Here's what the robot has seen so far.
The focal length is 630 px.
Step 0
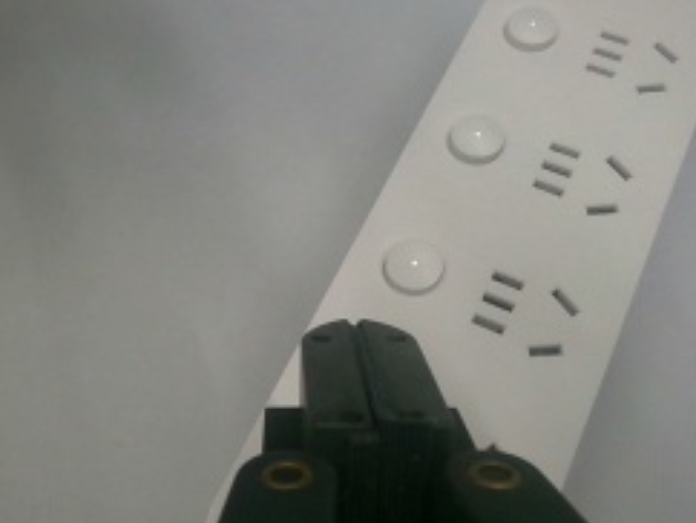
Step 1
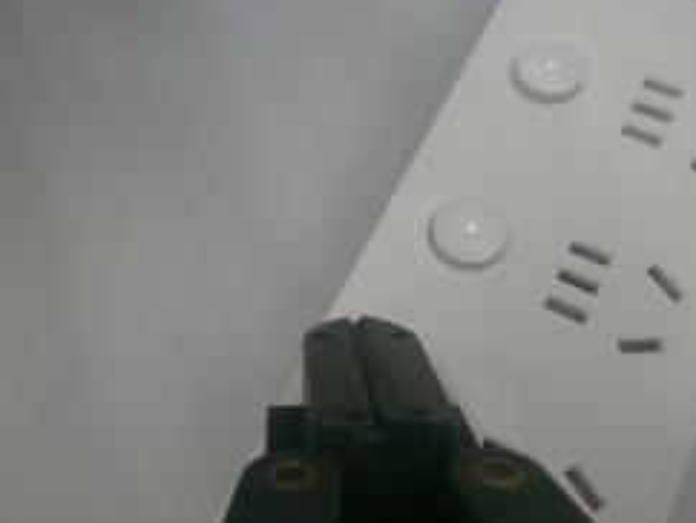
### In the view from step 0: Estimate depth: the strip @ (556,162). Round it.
17 centimetres.

